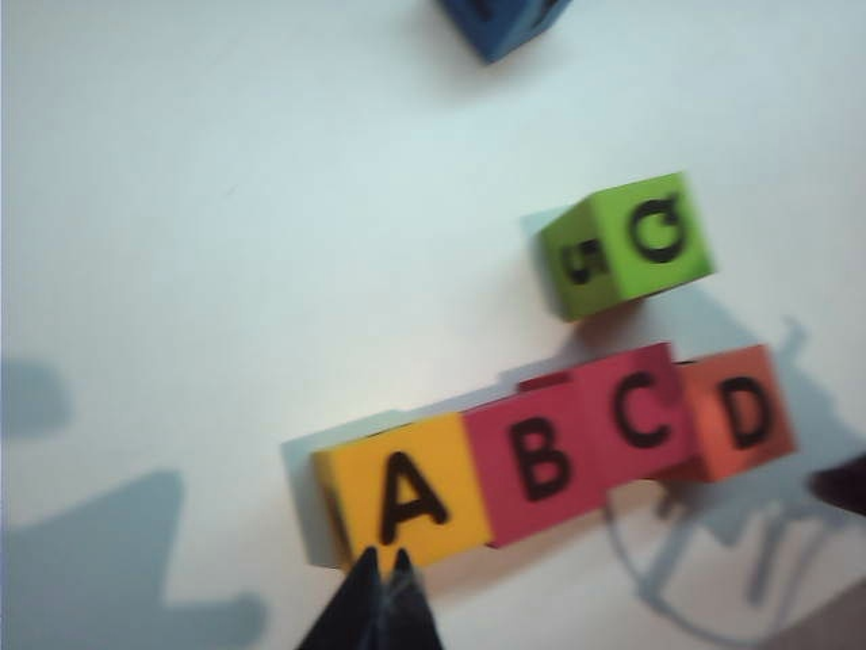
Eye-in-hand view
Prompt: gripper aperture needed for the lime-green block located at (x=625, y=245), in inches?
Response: 1.9

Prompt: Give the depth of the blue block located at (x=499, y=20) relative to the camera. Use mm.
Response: 291

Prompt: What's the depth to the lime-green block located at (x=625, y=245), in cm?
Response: 26.7

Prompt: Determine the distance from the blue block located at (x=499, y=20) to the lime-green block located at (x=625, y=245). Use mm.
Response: 123

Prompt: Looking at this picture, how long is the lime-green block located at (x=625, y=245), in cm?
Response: 7.6

